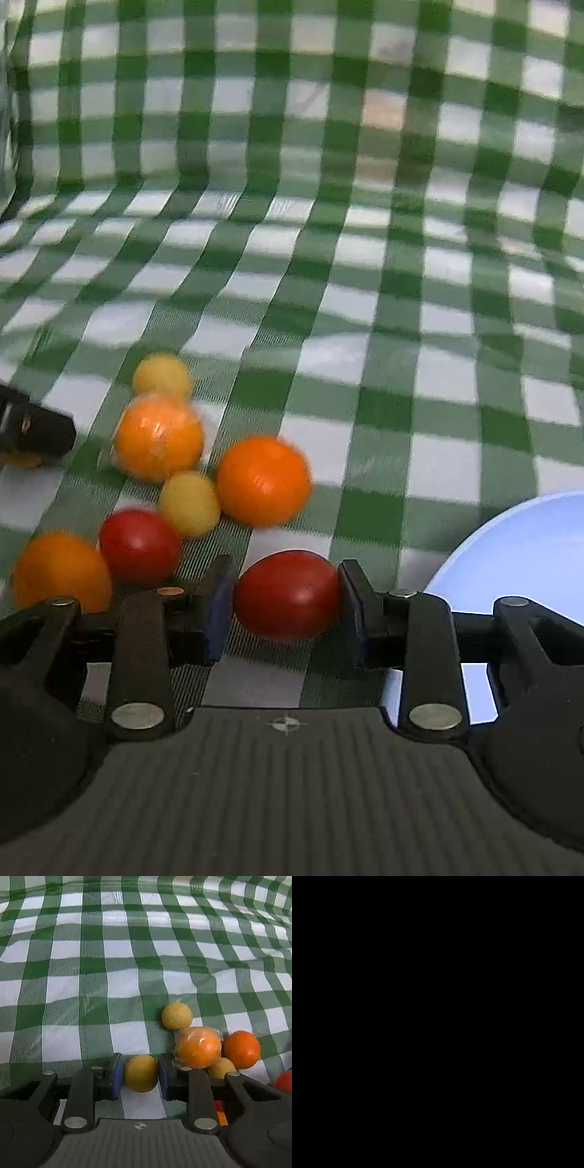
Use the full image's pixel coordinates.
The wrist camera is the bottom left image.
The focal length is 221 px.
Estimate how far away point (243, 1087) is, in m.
0.08
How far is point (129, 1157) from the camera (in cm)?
4.6
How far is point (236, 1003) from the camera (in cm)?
23.7
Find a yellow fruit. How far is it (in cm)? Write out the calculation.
Position in the image: (141, 1073)
Edge pixels: (141, 1054), (141, 1093)
Size in pixels = 1093 - 1054 = 39 px
Physical size ≈ 2.7 cm
Depth = focal length · physical size / size in pixels = 221 · 2.7 / 39 = 15.3 cm
